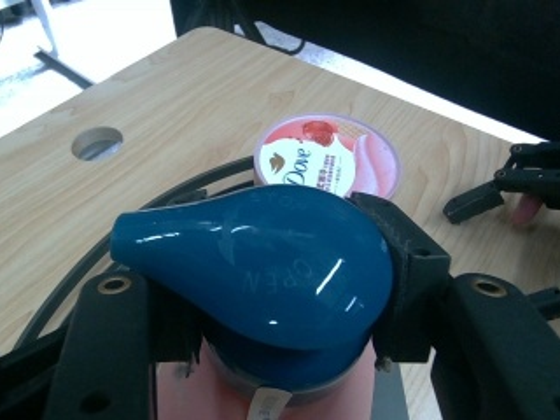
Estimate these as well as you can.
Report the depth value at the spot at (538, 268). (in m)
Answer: Estimated at 0.300 metres.
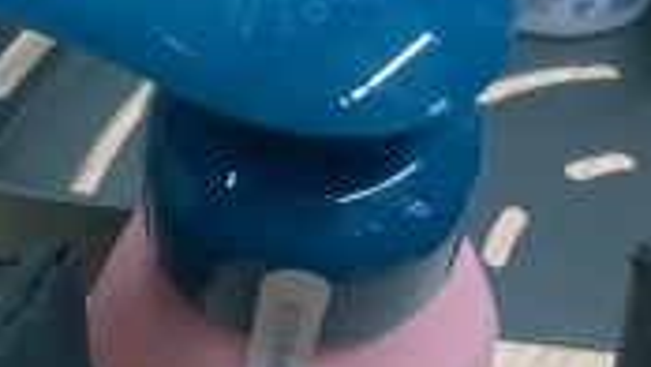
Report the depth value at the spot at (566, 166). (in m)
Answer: Estimated at 0.262 metres.
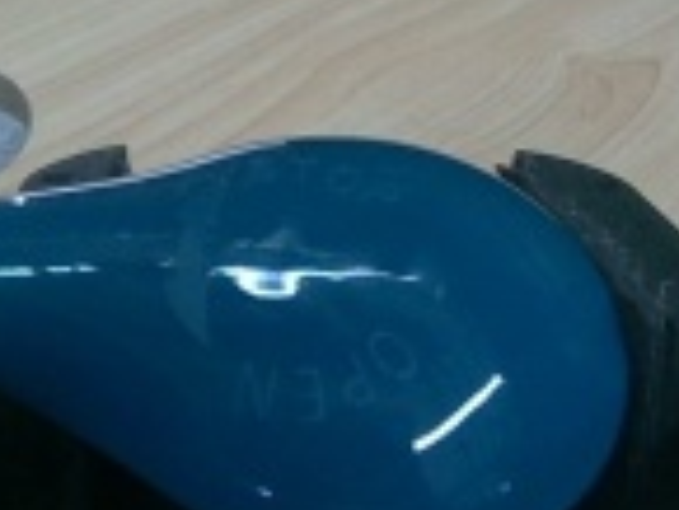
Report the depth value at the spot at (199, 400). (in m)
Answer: Estimated at 0.069 metres.
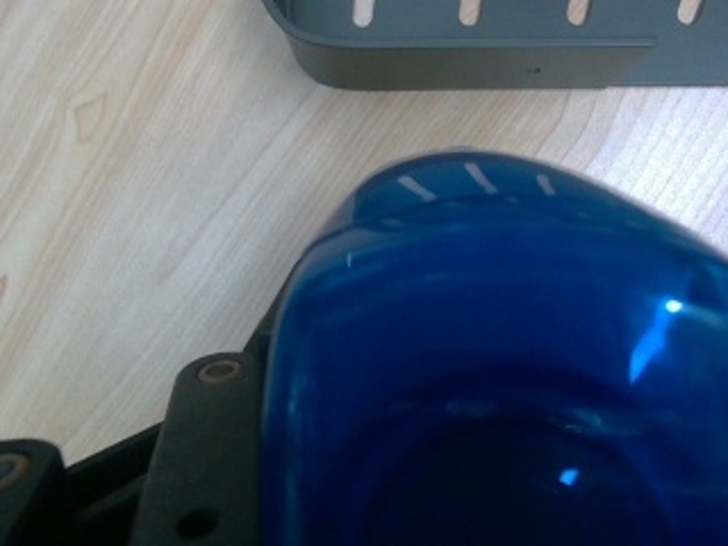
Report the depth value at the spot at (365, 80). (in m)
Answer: Estimated at 0.181 metres.
